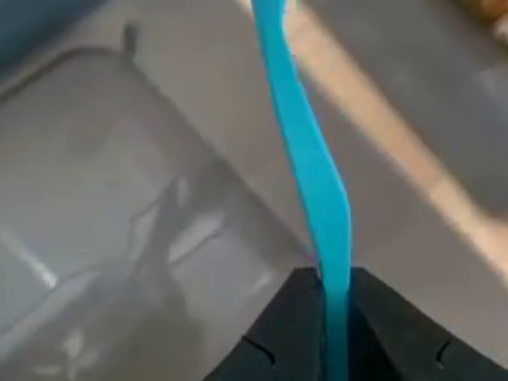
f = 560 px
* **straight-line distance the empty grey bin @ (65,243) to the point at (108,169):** 33 mm
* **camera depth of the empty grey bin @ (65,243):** 211 mm
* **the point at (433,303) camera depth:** 237 mm
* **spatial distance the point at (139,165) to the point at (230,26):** 77 mm
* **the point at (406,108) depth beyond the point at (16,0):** 60 mm
